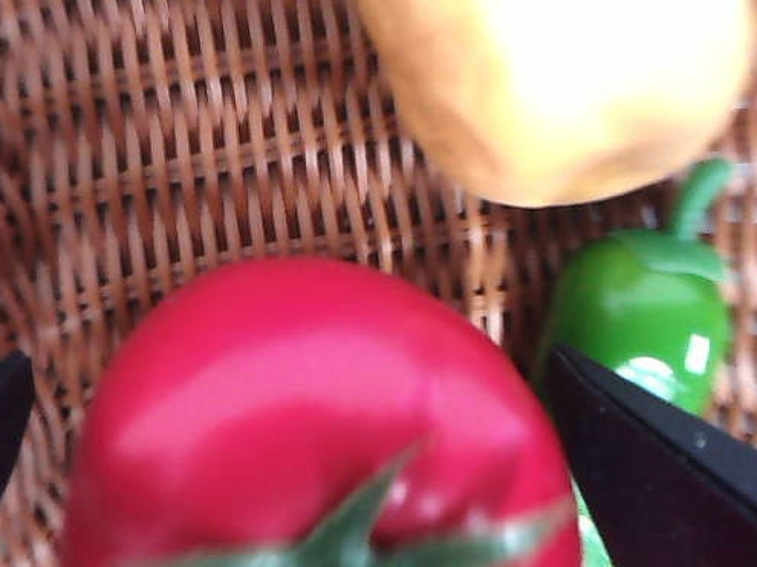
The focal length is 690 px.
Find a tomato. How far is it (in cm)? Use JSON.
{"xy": [320, 422], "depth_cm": 8.7}
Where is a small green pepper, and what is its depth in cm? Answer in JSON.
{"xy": [641, 315], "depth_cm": 12.7}
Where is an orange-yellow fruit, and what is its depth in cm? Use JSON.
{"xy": [551, 3], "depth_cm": 9.6}
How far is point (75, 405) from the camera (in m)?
0.158
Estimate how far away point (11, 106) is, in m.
0.149
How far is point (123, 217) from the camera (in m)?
0.154
